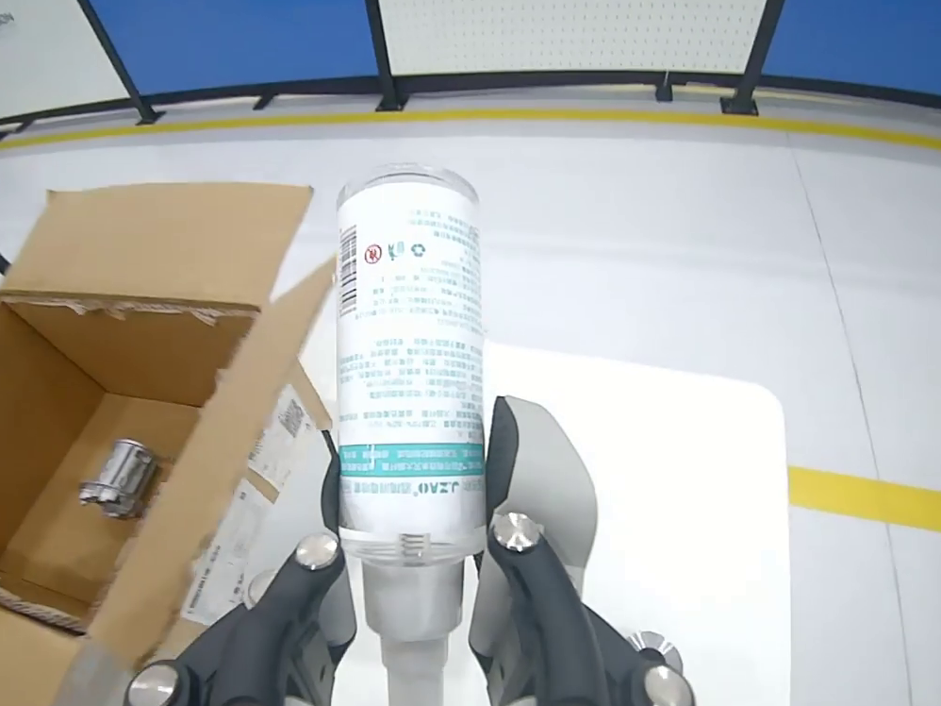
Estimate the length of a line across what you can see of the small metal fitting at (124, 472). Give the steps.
True span ≈ 6.9 cm
Edge pixels: (103, 514), (139, 443)
Span in the image = sqrt((139 - 103)^2 + (514 - 443)^2) = 80 px
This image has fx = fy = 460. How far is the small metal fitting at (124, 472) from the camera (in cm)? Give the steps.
Distance = focal length * true span / span in the image = 460 * 6.9 / 80 = 39.7 cm
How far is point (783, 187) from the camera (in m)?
1.511
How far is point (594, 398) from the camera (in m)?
0.438
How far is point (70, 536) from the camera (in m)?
0.421
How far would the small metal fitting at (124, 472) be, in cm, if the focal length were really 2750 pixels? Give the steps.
Distance = focal length * true span / span in the image = 2750 * 6.9 / 80 = 237.2 cm
